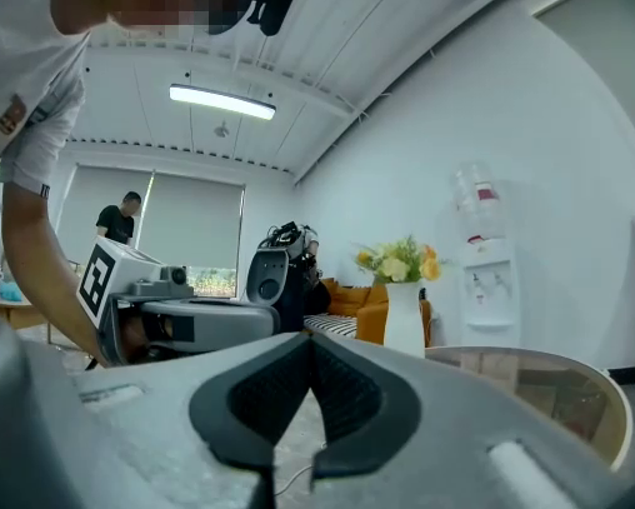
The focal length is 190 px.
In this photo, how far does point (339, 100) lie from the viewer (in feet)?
6.42

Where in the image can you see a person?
(118, 218)

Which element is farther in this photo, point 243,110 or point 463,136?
point 243,110

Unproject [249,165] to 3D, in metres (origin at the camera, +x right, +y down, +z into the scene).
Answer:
(-1.338, -1.723, 3.322)

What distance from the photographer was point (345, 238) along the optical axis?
235.0 centimetres

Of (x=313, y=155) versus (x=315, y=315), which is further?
(x=313, y=155)

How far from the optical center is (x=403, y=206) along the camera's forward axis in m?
1.61

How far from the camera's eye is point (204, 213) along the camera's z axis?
306.5cm

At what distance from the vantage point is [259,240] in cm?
339.2

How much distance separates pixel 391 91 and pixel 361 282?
2.24m

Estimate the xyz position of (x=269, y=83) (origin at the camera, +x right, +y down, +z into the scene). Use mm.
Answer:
(-536, -1892, 1582)

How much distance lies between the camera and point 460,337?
1.09 meters

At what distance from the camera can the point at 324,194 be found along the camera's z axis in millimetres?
2881

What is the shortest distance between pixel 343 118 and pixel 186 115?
89.05 inches

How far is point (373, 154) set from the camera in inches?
77.15

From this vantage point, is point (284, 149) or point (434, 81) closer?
point (434, 81)

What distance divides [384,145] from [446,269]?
143.8cm

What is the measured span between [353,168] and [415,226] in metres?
1.25
